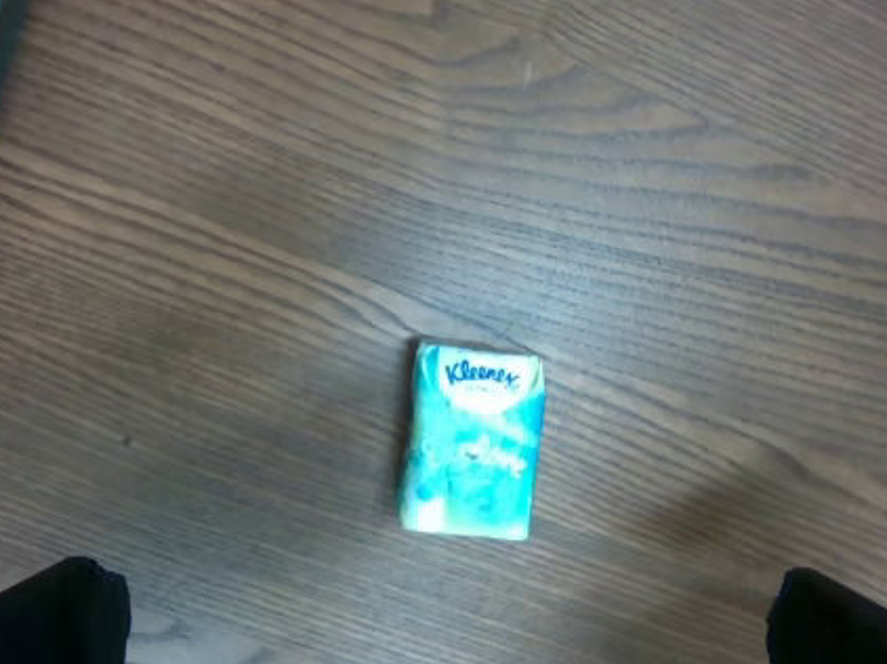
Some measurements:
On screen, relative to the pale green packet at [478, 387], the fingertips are lower.
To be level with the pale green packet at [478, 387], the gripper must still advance 0.165 m.
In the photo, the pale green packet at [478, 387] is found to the right of the gripper.
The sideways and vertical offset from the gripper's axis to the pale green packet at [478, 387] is 0.014 m to the right and 0.057 m down.
